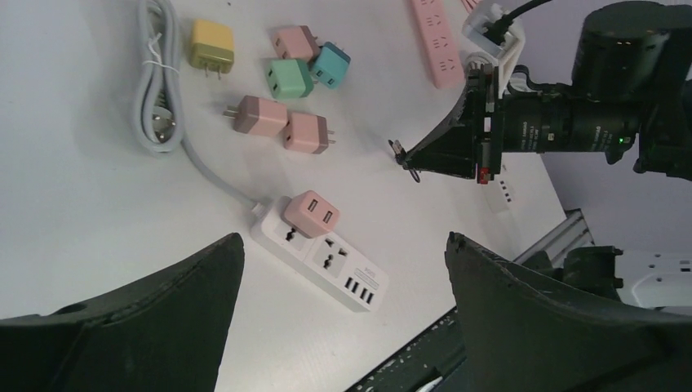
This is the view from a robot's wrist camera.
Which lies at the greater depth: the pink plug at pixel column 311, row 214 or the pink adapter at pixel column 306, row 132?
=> the pink adapter
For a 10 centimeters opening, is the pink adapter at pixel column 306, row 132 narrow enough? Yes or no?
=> yes
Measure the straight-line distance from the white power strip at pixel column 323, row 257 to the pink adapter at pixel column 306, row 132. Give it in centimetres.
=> 14.1 centimeters
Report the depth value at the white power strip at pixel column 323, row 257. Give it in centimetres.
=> 36.1 centimeters
